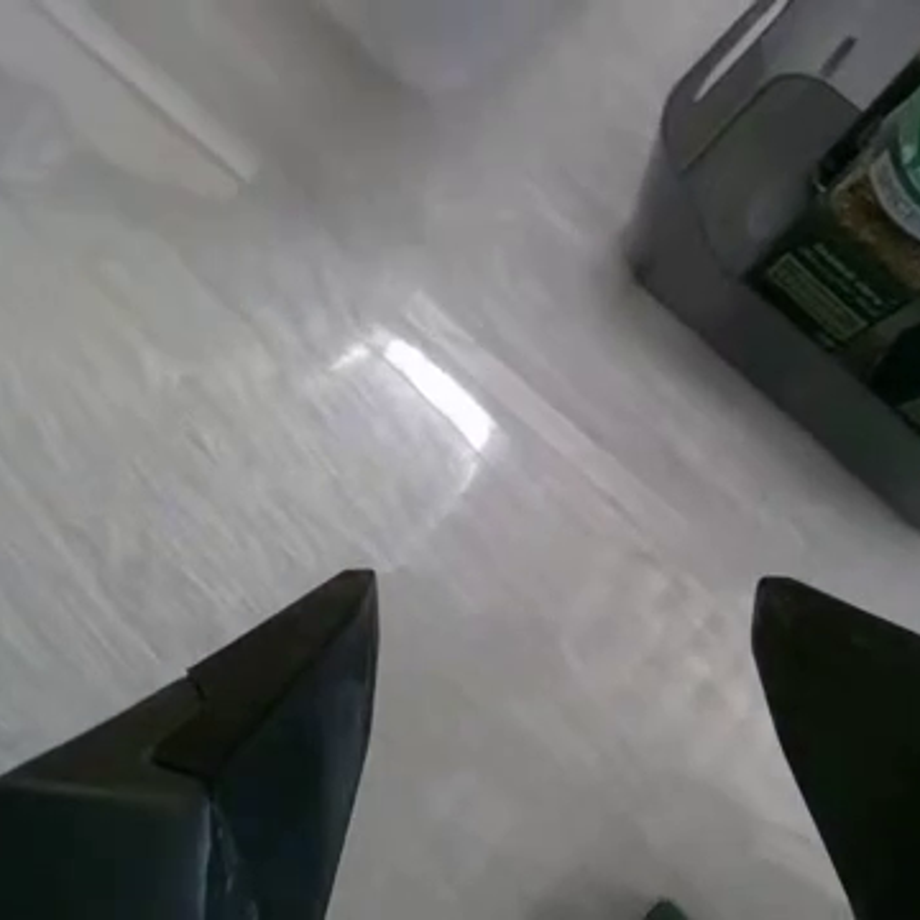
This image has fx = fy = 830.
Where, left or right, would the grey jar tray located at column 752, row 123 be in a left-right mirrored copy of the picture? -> left
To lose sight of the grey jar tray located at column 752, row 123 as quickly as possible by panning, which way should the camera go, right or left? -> left
